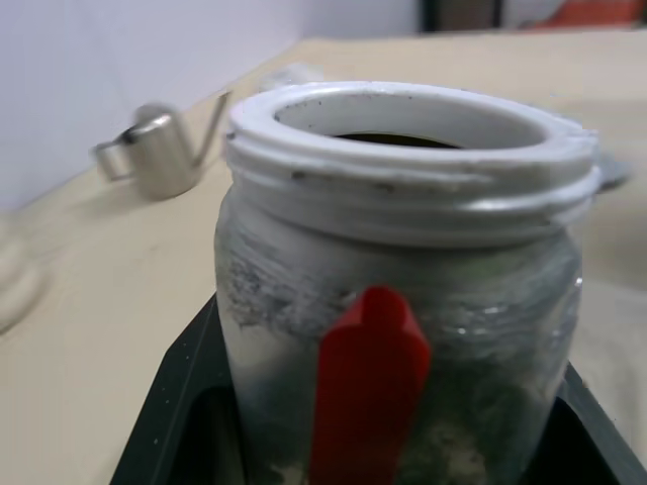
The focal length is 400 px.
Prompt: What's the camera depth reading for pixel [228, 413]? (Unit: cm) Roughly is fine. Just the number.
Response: 6

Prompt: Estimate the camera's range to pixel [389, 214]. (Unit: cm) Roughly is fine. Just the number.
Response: 6

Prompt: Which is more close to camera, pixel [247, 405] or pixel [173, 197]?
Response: pixel [247, 405]

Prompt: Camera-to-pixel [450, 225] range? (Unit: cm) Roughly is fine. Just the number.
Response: 6

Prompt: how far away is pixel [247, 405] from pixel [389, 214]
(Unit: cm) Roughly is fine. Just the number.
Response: 4

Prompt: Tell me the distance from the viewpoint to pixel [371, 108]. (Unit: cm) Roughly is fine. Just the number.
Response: 7

